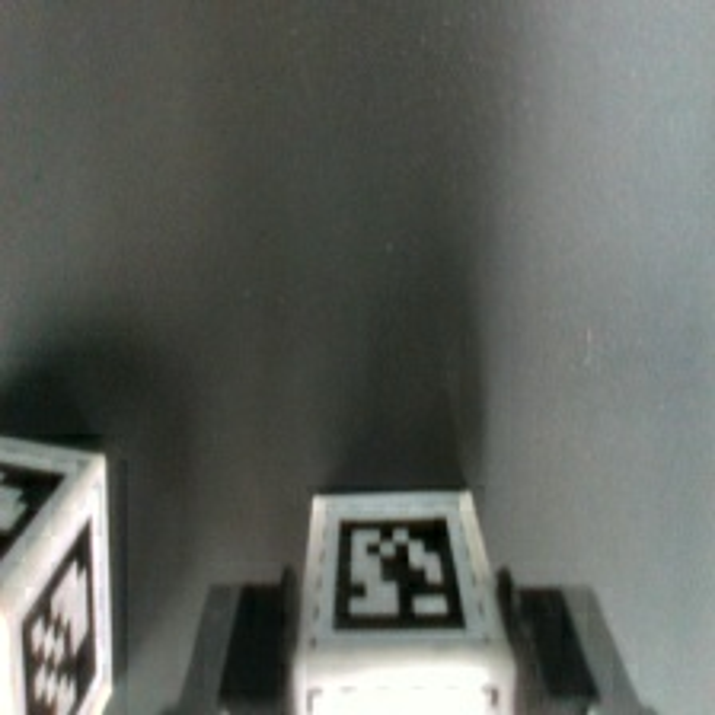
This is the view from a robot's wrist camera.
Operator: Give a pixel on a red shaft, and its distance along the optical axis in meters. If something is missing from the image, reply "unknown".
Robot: unknown
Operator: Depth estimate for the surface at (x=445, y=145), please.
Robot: roughly 0.088 meters
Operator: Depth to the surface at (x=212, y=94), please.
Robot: roughly 0.087 meters
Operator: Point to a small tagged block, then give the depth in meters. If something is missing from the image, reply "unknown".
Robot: (x=403, y=569), 0.077 meters
